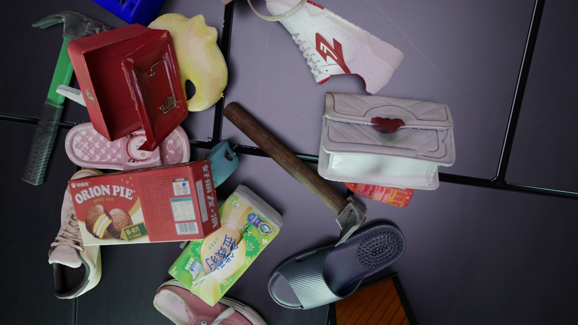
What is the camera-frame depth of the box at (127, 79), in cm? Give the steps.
Edge pixels: (115, 28), (148, 151)
Physical size parallel to the image plane: about 19.7 cm
Size in pixels = sqrt((148 - 115)^2 + (151 - 28)^2) = 127 px
Focal length: about 410 px
Depth = focal length * physical size / size in pixels = 410 * 19.7 / 127 = 63.6 cm
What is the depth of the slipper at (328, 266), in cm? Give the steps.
Edge pixels: (269, 295), (405, 243)
Physical size parallel to the image plane: about 25.4 cm
Size in pixels = sqrt((405 - 269)^2 + (295 - 243)^2) = 146 px
Depth = focal length * physical size / size in pixels = 410 * 25.4 / 146 = 71.3 cm
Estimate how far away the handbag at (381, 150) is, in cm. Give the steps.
Edge pixels: (320, 134), (454, 148)
Physical size parallel to the image plane: about 21.3 cm
Size in pixels = sqrt((454 - 320)^2 + (148 - 134)^2) = 135 px
Depth = focal length * physical size / size in pixels = 410 * 21.3 / 135 = 64.7 cm
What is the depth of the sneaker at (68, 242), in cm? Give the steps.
Edge pixels: (76, 172), (75, 297)
Physical size parallel to the image plane: about 22.3 cm
Size in pixels = sqrt((76 - 75)^2 + (297 - 172)^2) = 125 px
Depth = focal length * physical size / size in pixels = 410 * 22.3 / 125 = 73.1 cm
